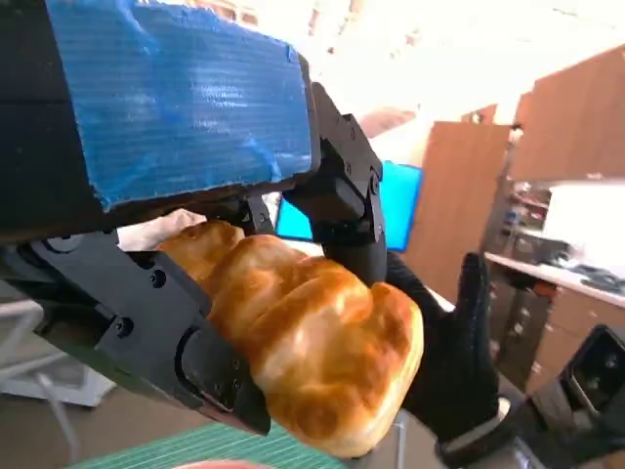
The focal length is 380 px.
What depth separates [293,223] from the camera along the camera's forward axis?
129.0 cm

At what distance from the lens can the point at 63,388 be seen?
1152 millimetres

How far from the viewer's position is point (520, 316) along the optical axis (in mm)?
3030

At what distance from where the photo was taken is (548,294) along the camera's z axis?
9.221 ft

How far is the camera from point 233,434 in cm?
51.1

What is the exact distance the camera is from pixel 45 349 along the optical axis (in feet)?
3.869

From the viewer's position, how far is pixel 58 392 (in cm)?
113.5

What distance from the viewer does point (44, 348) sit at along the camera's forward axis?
118.2cm

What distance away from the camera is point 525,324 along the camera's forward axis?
2.947m
